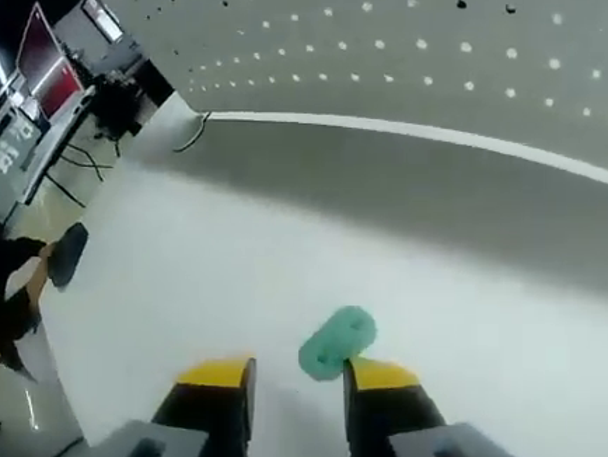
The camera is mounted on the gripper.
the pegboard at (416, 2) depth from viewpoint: 0.108 meters
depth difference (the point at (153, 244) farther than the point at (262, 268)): 0.065 meters
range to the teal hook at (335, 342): 0.148 meters
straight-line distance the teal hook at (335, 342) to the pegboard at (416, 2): 0.182 meters
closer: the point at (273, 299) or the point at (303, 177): the point at (273, 299)
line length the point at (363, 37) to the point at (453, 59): 0.054 meters
